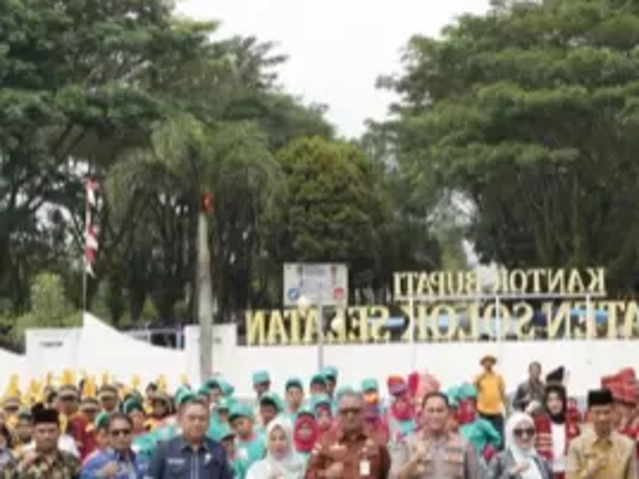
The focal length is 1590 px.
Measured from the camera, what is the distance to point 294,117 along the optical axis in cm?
4966

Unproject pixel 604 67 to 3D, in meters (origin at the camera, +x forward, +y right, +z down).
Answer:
(37.39, 6.78, -4.09)

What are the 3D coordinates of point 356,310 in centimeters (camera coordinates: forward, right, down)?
(3284, 77, 147)

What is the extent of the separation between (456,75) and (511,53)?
3.52m

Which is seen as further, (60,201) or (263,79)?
(263,79)

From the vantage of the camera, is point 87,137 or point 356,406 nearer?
point 356,406

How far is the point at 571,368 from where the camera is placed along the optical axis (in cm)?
2862

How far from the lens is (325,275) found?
28.8m

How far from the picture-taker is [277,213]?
41.0 metres

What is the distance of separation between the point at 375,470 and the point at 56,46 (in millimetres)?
33144

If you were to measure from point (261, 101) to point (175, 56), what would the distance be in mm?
5064

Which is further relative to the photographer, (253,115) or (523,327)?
(253,115)

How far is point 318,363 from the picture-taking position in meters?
27.3

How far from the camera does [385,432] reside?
41.8 ft

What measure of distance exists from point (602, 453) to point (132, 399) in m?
5.22

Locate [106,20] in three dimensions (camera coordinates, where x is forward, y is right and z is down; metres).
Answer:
(42.20, -5.60, -5.78)

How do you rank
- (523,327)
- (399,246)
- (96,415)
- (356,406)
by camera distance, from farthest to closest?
(399,246) > (523,327) > (96,415) > (356,406)

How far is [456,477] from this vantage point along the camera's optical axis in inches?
365

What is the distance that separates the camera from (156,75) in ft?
146

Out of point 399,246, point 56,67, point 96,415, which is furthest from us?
point 399,246

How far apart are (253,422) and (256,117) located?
35823mm

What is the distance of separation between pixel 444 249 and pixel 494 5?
1593cm

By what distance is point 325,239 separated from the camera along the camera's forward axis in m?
43.7
